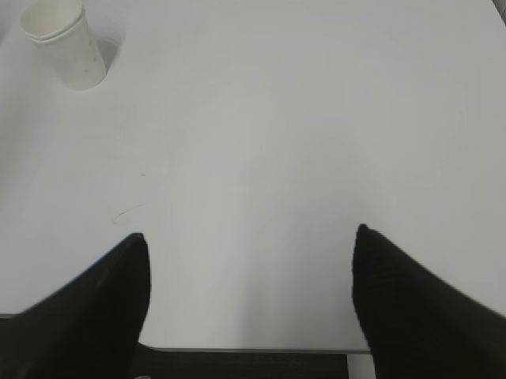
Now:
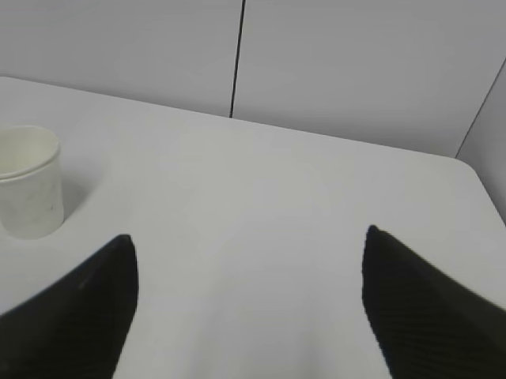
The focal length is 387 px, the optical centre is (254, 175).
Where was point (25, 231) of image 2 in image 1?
[81, 82]
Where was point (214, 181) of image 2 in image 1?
[218, 16]
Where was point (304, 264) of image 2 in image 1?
[305, 66]
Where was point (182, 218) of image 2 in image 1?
[198, 52]
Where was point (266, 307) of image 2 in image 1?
[277, 101]
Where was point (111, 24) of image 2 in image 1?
out of view
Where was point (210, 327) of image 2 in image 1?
[237, 121]
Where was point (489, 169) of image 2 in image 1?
out of view
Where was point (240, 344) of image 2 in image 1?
[261, 127]
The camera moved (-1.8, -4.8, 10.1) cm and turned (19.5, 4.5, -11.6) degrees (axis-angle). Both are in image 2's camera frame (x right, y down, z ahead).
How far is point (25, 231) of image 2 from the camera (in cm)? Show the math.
Match in image 1: (81, 82)
Lens distortion: small
Without the rotation = (81, 82) rotated by (-19.5, -4.5, 11.6) degrees = (60, 178)
Parallax in y = 178 - 231 = -53 px
Pixels from centre = 178 - 175 = 3 px
Depth = (focal length * move down - pixels from centre * move ahead) / parallax = (387 * (-4.8) - 3 * 10.1) / (-53) = (-1857.6 - 30.3) / (-53) = -1887.9 / (-53) = 35.6 cm
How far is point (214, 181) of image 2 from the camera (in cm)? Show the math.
Match in image 1: (218, 16)
Lens distortion: small
Without the rotation = (218, 16) rotated by (-19.5, -4.5, 11.6) degrees = (209, 148)
Parallax in y = 148 - 181 = -33 px
Pixels from centre = 148 - 175 = -27 px
Depth = (focal length * move down - pixels from centre * move ahead) / parallax = (387 * (-4.8) - (-27) * 10.1) / (-33) = (-1857.6 - (-272.7)) / (-33) = -1584.9 / (-33) = 48.0 cm
